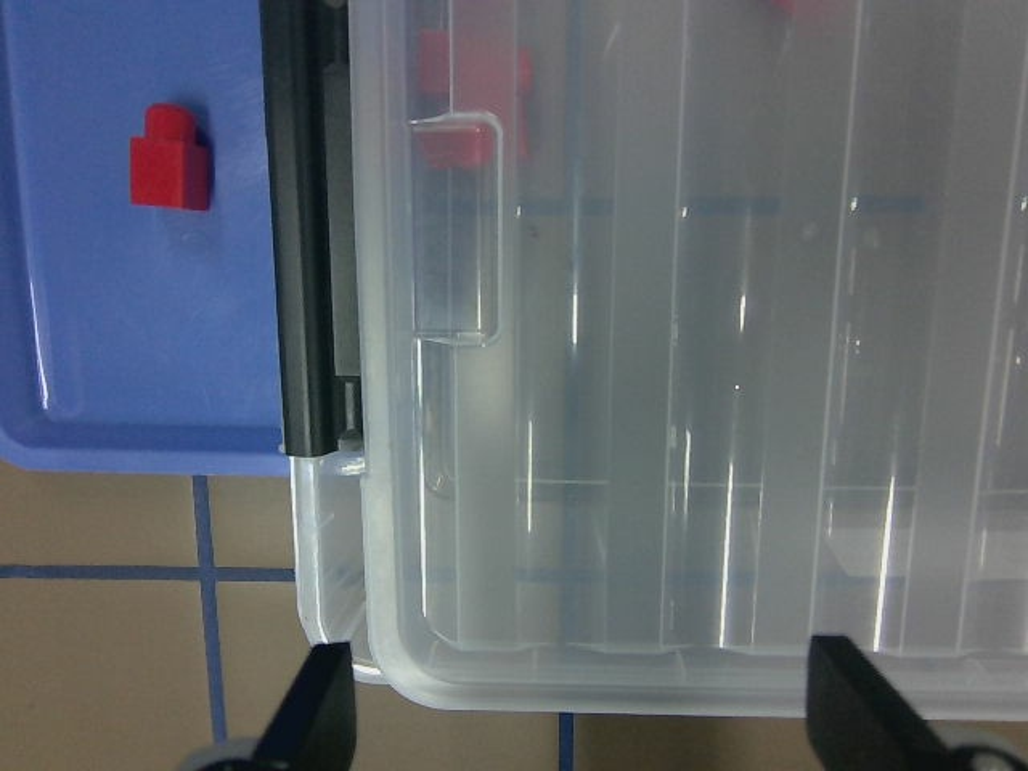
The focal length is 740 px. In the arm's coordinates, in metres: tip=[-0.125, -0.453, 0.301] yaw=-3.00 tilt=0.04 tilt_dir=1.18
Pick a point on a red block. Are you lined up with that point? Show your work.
Red block: pixel (169, 167)
Where the gripper would land: (552, 405)
Gap right in the picture ≈ -0.212 m
Gap up in the picture ≈ 0.144 m
Picture right, in the arm's axes = (cos(yaw), sin(yaw)) = (cos(-3.00), sin(-3.00)) = (-0.990, -0.141)
Picture up, in the arm's axes = (-sin(yaw), cos(yaw)) = (0.141, -0.990)
Move = gap right × picture right + gap up × picture up = -0.212 × (-0.990, -0.141) + 0.144 × (0.141, -0.990) = (0.230, -0.113) m
New position = tip + move = (-0.125, -0.453) + (0.230, -0.113) = (0.105, -0.566) m
Length of the move = √(0.230² + (-0.113)²) = 0.256 m
Lined up (within 0.02 m)? 0.256 ≥ 0.02, so no
